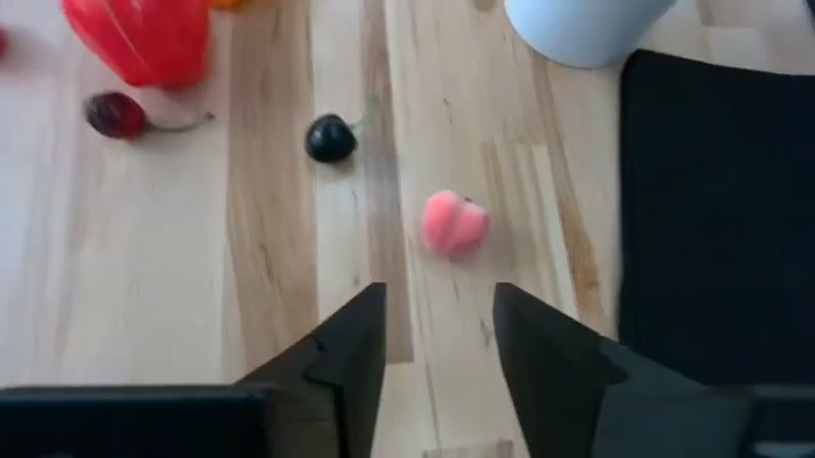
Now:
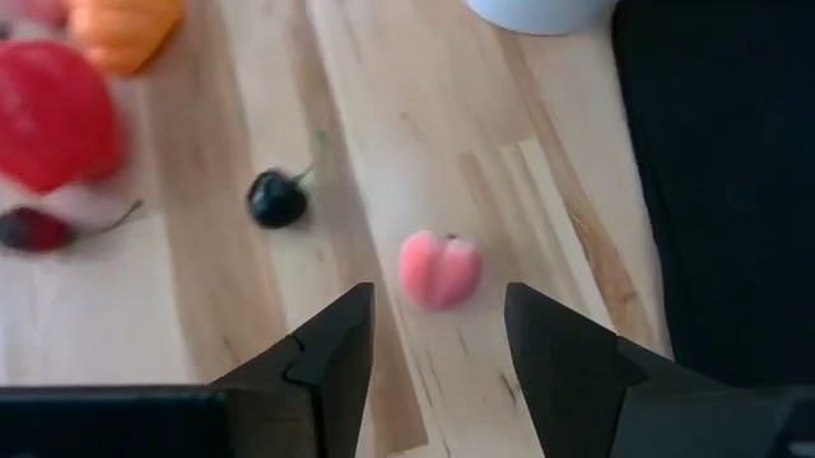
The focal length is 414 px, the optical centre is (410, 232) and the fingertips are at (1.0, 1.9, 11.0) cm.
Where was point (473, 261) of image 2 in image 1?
[483, 222]
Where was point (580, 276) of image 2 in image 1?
[558, 261]
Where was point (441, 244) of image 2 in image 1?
[459, 204]
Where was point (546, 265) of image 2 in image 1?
[534, 246]
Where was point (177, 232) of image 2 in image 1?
[237, 147]
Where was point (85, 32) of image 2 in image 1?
out of view
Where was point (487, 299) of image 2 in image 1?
[484, 260]
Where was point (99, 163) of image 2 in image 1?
[185, 73]
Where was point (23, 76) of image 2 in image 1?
out of view
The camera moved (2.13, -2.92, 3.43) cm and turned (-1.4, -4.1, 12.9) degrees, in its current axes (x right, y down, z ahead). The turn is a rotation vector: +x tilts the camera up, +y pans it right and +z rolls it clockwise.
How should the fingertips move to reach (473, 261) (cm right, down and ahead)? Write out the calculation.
Same point in image 1: (483, 222)
Lens distortion: small
With the camera's turn undone = (483, 222) rotated by (1.4, 4.1, -12.9) degrees = (509, 192)
Parallax in y = 192 - 261 = -69 px
Pixels from centre = 192 - 232 = -40 px
Depth = (focal length * move down - pixels from centre * move ahead) / parallax = (414 * (-2.92) - (-40) * 3.43) / (-69) = (-1208.88 - (-137.2)) / (-69) = -1071.68 / (-69) = 15.5 cm
Right of the camera = (x - centre x) * depth / focal length = (473 - 410) * 15.5 / 414 = 2.4 cm
Down from the camera = (y - centre y) * depth / focal length = (261 - 232) * 15.5 / 414 = 1.1 cm
From the fingertips = (right, down, depth) - fingertips = (2.4, 1.1, 15.5) - (1.0, 1.9, 11.0) = (1.4, -0.8, 4.5) cm
Between the fingers? no
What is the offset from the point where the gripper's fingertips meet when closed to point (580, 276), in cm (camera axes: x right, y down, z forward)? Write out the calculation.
Same point in image 1: (558, 261)
Lens distortion: small
With the camera's turn undone = (558, 261) rotated by (1.4, 4.1, -12.9) degrees = (594, 214)
Parallax in y = 214 - 276 = -62 px
Pixels from centre = 214 - 232 = -18 px
Depth = (focal length * move down - pixels from centre * move ahead) / parallax = (414 * (-2.92) - (-18) * 3.43) / (-62) = (-1208.88 - (-61.74)) / (-62) = -1147.14 / (-62) = 18.5 cm
Right of the camera = (x - centre x) * depth / focal length = (580 - 410) * 18.5 / 414 = 7.6 cm
Down from the camera = (y - centre y) * depth / focal length = (276 - 232) * 18.5 / 414 = 2.0 cm
From the fingertips = (right, down, depth) - fingertips = (7.6, 2.0, 18.5) - (1.0, 1.9, 11.0) = (6.6, 0.1, 7.5) cm
Between the fingers? no
